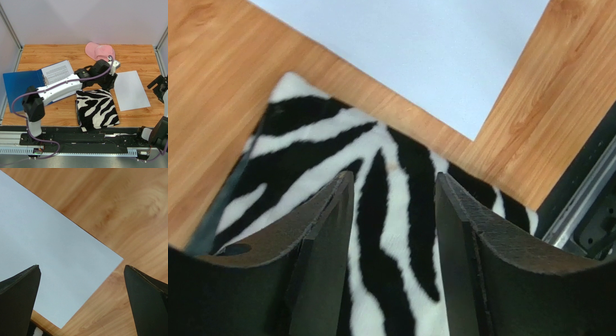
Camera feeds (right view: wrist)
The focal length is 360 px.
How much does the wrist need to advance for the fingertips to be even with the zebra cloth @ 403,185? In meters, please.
Approximately 0.080 m
